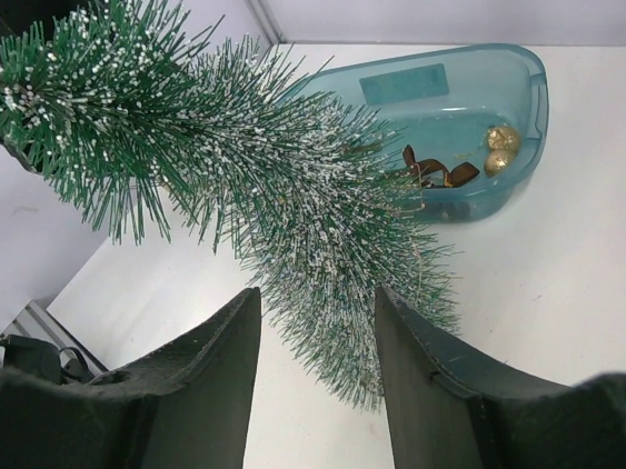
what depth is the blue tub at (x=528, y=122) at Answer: 455 mm
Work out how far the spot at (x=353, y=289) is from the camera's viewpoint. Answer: 232 mm
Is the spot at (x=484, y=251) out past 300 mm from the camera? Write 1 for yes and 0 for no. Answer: 1
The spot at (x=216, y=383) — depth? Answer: 85 mm
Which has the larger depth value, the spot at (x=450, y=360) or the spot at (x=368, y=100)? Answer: The spot at (x=368, y=100)
